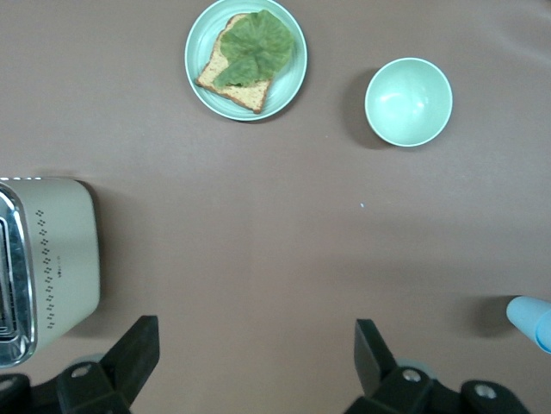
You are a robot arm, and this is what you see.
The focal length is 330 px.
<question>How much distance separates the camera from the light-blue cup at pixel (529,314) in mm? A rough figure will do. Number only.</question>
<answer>555</answer>
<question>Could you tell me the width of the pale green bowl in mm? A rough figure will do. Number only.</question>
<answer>133</answer>
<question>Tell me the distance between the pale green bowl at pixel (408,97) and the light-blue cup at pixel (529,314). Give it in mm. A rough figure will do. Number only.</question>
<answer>416</answer>
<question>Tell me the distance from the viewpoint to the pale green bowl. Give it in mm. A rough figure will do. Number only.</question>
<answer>554</answer>
